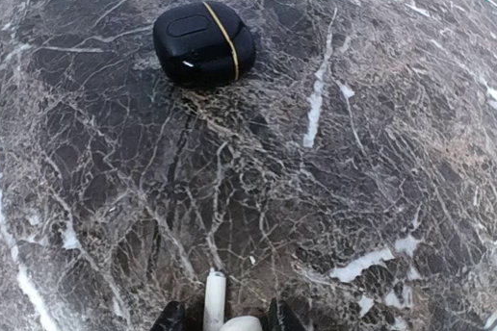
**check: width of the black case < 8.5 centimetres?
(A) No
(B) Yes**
(B)

